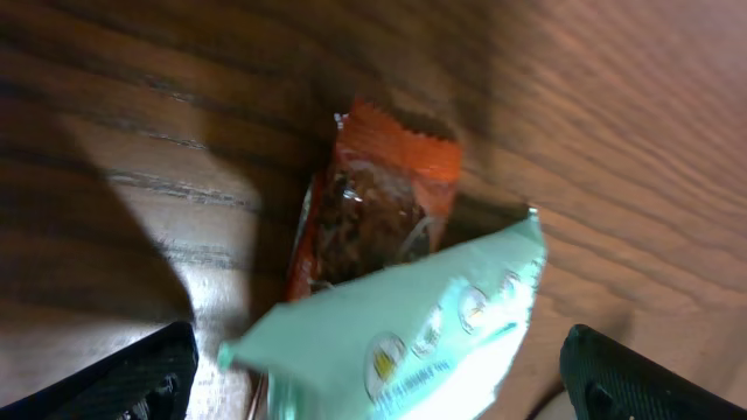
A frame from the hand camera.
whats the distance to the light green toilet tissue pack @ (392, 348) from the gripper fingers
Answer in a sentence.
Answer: The straight-line distance between the gripper tips and the light green toilet tissue pack @ (392, 348) is 1.7 centimetres.
